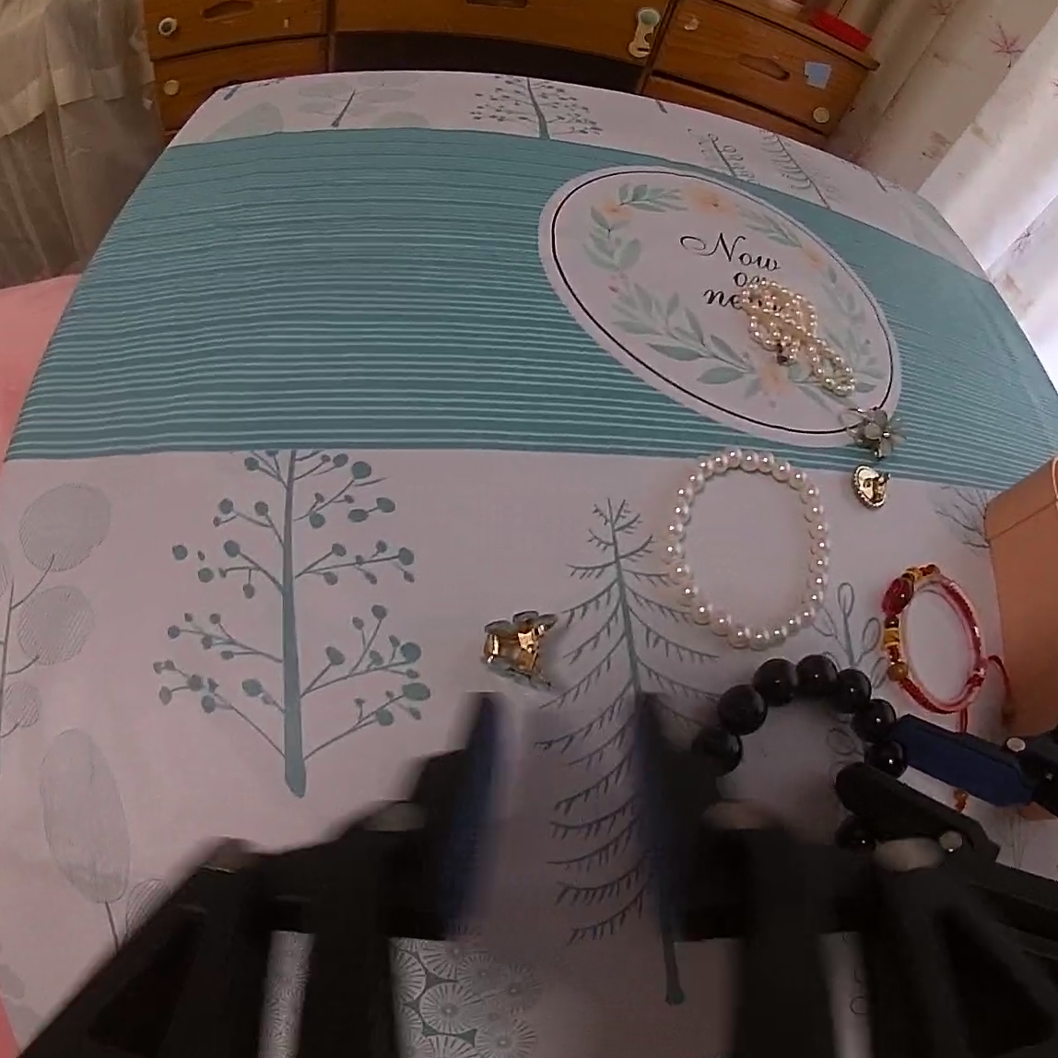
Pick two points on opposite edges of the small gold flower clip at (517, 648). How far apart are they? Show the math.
Actual size: about 1.8 cm
Endpoints: (513, 675), (523, 611)
Apparent size = sqrt((523 - 513)^2 + (675 - 611)^2) = 65 px
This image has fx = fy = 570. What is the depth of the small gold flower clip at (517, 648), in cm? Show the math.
Depth = focal length * actual size / apparent size = 570 * 1.8 / 65 = 15.8 cm
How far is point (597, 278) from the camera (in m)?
0.230
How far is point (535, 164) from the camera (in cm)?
26.0
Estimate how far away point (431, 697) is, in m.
0.152
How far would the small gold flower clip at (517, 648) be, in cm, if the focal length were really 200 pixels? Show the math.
Depth = focal length * actual size / apparent size = 200 * 1.8 / 65 = 5.5 cm
